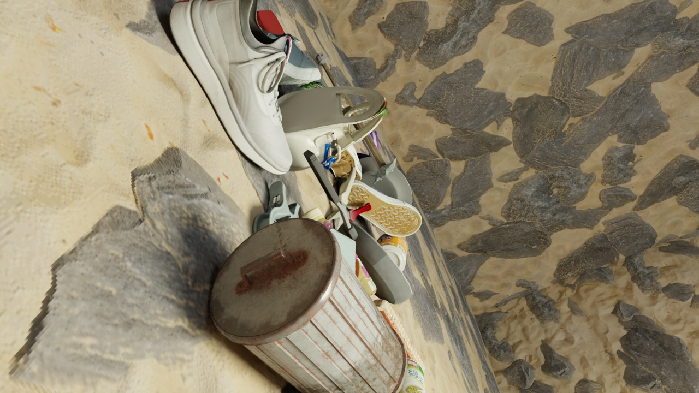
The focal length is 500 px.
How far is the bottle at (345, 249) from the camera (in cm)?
80.3
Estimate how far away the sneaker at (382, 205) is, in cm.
118.5
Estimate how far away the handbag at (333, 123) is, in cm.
83.9
